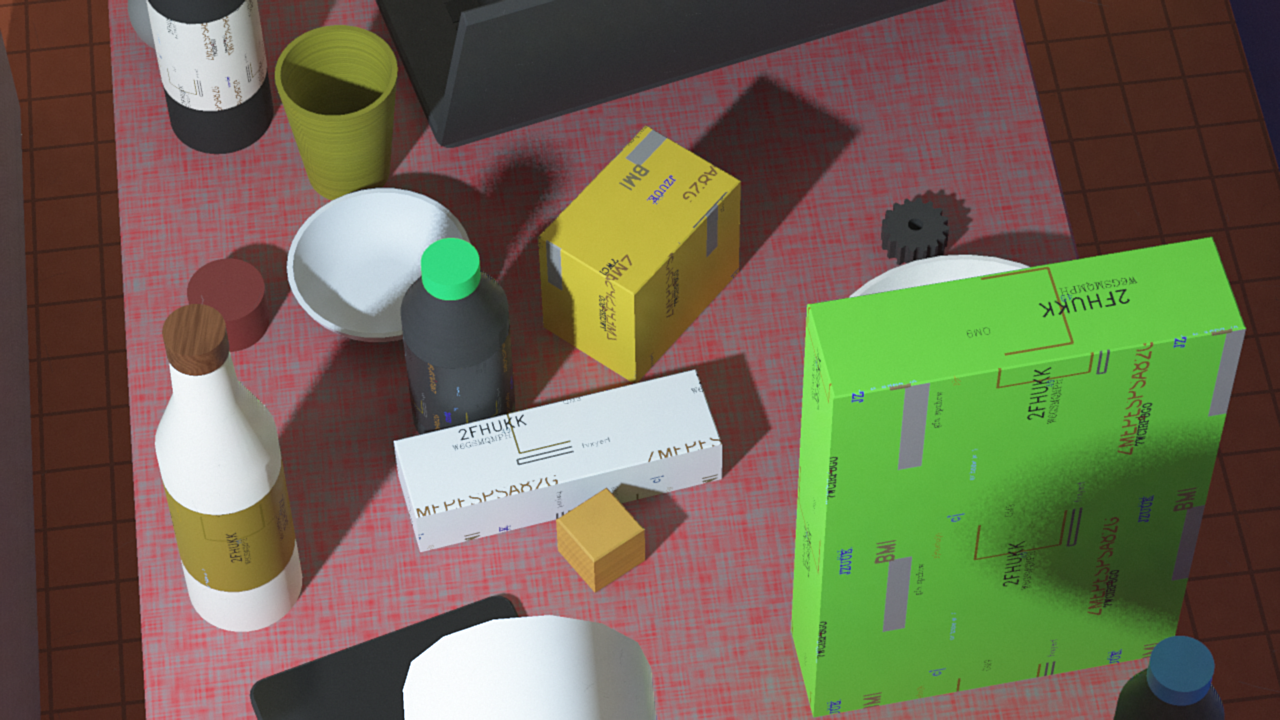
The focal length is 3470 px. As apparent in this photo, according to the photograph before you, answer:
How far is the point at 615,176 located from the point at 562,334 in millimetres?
98

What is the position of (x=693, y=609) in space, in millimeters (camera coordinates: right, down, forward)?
(28, 130, 1810)

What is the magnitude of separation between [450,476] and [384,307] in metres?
0.142

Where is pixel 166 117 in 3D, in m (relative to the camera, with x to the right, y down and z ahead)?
(-0.273, -0.140, 2.001)

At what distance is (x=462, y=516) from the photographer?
71.43 inches

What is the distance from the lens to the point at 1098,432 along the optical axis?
159.9 centimetres

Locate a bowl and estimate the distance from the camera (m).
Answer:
(365, 259), 1.937 m

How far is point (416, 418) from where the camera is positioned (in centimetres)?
186.4

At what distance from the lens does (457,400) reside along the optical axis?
5.982ft

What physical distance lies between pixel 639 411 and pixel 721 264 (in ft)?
0.370

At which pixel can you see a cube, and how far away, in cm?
(600, 539), 179.7 cm

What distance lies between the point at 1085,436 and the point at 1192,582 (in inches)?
40.96

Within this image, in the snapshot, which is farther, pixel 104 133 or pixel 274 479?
pixel 104 133

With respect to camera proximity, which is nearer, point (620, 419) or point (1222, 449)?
point (620, 419)

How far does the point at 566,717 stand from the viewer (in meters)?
1.294

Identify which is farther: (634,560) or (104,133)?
(104,133)

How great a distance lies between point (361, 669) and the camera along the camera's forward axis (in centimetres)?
178.3

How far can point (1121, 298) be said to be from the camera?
61.43 inches

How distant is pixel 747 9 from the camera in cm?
192.4
